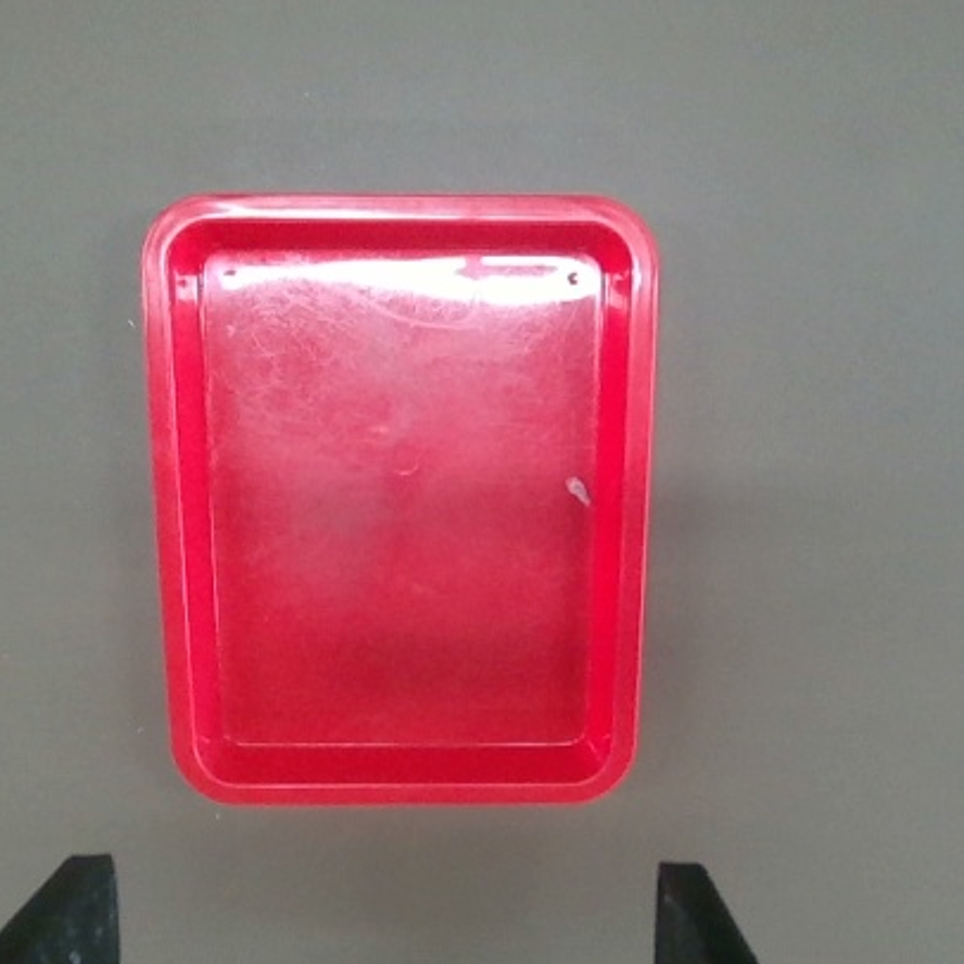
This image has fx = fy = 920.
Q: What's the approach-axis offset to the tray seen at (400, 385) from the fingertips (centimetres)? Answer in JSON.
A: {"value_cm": 36}
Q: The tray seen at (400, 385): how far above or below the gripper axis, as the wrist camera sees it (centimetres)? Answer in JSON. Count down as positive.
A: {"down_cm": -11}
